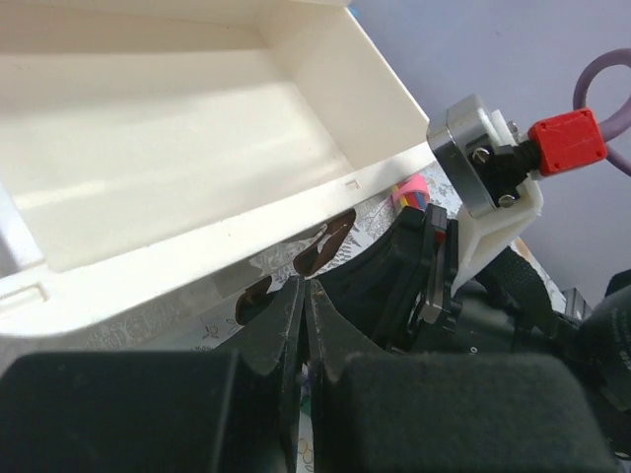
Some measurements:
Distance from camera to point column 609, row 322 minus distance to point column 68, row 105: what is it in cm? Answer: Approximately -4.8 cm.
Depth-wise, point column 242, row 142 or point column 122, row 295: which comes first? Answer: Point column 122, row 295 is closer.
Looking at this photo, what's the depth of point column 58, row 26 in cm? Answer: I'd estimate 20.9 cm.
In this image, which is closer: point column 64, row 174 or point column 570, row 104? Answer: The closer one is point column 64, row 174.
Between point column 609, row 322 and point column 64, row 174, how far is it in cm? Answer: My estimate is 24.4 cm.
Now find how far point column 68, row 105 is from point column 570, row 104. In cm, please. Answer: Around 67.2 cm, point to point.
